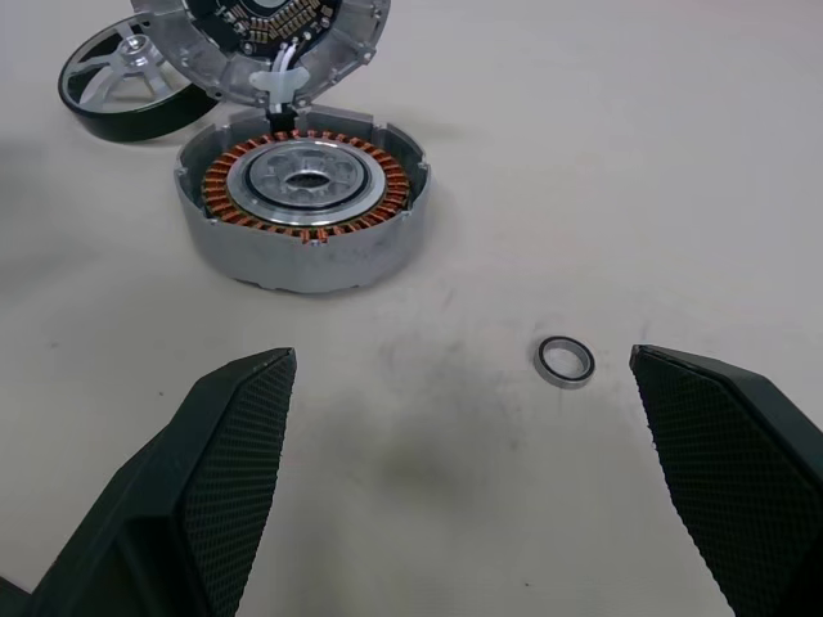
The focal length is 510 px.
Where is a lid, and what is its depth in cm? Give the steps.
Location: (266, 54)
Opposite edges: (163, 55), (373, 55)
Apparent size = 373 - 163 = 210 px
Physical size ≈ 8.0 cm
Distance from the camera = focal length × physical size / apparent size = 510 × 8.0 / 210 = 19.4 cm
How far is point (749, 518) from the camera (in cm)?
6.9
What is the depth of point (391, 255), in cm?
18.5
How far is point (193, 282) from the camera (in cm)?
18.8
